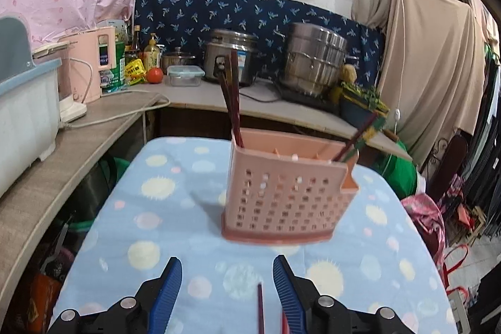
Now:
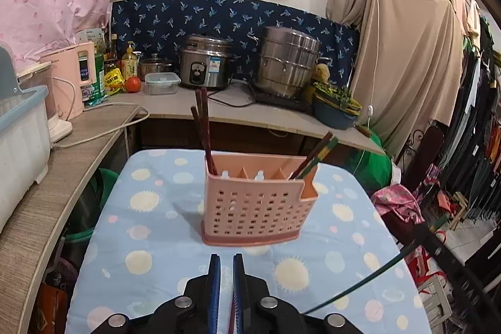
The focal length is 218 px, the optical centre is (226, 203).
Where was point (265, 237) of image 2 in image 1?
[296, 235]
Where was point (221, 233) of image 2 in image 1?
[246, 226]
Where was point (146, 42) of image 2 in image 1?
[170, 36]
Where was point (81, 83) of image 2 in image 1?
[99, 68]
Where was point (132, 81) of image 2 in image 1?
[154, 72]
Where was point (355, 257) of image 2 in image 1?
[390, 263]
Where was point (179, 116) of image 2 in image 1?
[202, 106]
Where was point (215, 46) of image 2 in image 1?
[240, 40]
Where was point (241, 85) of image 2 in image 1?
[266, 83]
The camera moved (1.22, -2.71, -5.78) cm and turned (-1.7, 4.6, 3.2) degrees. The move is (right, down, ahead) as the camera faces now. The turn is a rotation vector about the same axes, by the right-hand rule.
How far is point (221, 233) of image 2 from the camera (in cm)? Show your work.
Match in image 1: (246, 226)
Lens distortion: small
Without the rotation = (246, 226) rotated by (1.7, -4.6, -3.2) degrees = (229, 219)
Shift in y = 219 - 233 = -14 px
Pixels from centre = 219 - 203 = 16 px
Depth = (focal length * move down - pixels from centre * move ahead) / shift = (218 * (-2.71) - 16 * (-5.78)) / (-14) = (-590.78 - (-92.48)) / (-14) = -498.3 / (-14) = 35.6 cm
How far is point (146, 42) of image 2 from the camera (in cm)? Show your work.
Match in image 1: (170, 36)
Lens distortion: too large to triangulate
Depth by eye ~ 93.2 cm
